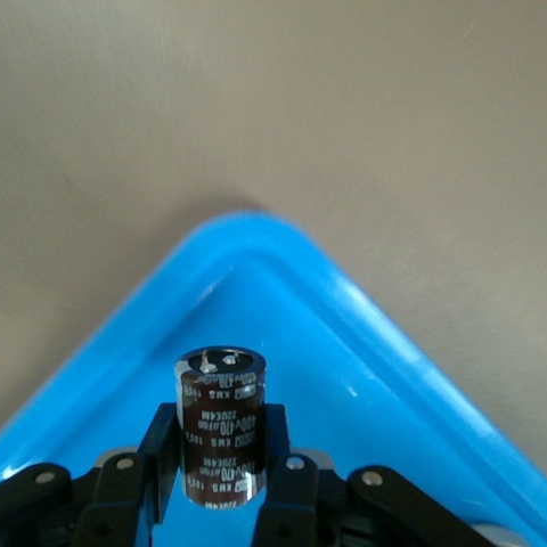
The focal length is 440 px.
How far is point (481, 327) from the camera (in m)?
0.215
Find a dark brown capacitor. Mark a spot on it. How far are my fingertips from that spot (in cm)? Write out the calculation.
Where the fingertips would meet: at (220, 445), depth ~ 16.4 cm
Dark brown capacitor: at (219, 427), depth ~ 14.0 cm
Ahead = object depth - fingertip depth = 14.0 - 16.4 = -2.4 cm
Right of the fingertips ~ 0.1 cm
Down from the fingertips ~ -1.5 cm
Straight-line distance = sqrt(ahead**2 + right**2 + down**2) = sqrt((-2.4)**2 + 0.1**2 + (-1.5)**2) = 2.8 cm
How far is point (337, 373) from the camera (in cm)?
22.1
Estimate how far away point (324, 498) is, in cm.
10.9
